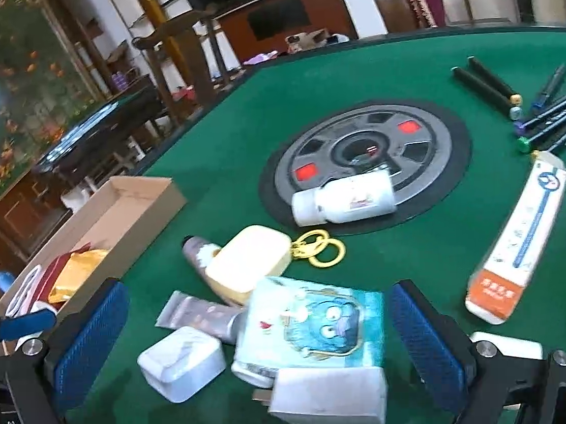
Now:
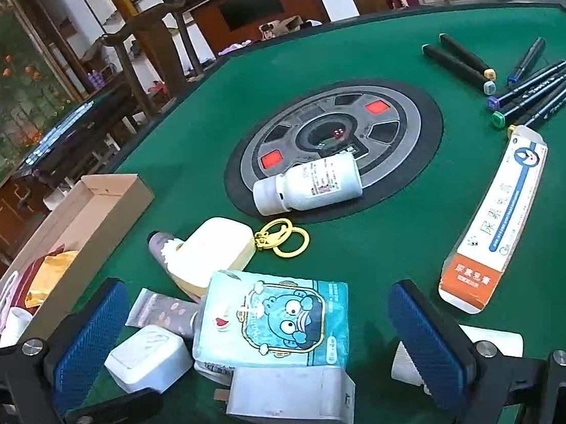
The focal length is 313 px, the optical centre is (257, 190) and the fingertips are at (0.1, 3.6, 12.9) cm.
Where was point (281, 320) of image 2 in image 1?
[321, 325]
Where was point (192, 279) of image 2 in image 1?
[230, 284]
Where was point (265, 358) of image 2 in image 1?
[307, 360]
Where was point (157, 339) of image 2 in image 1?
[194, 341]
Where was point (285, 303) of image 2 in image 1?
[325, 310]
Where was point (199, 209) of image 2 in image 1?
[233, 216]
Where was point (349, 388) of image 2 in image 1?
[383, 390]
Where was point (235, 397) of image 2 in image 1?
[278, 396]
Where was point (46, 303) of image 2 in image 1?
[72, 300]
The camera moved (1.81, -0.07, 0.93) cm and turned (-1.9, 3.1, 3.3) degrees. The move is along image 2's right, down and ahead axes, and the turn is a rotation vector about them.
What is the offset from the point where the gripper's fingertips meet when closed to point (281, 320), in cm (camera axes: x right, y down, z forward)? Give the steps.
In image 1: (321, 325)
Lens distortion: too large to triangulate
Depth ≈ 14.9 cm
Right of the camera ≈ 1.2 cm
Down from the camera ≈ 6.6 cm
Offset = (right, down, depth) − fingertips = (1.2, 6.6, 14.9) − (0.1, 3.6, 12.9) = (1.1, 3.0, 2.0) cm
Between the fingers? no
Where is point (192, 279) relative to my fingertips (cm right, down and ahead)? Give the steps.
In image 1: (230, 284)
Lens distortion: too large to triangulate
Depth ≈ 20.4 cm
Right of the camera ≈ -4.5 cm
Down from the camera ≈ 6.1 cm
Offset = (right, down, depth) − fingertips = (-4.5, 6.1, 20.4) − (0.1, 3.6, 12.9) = (-4.6, 2.5, 7.5) cm
Between the fingers? no
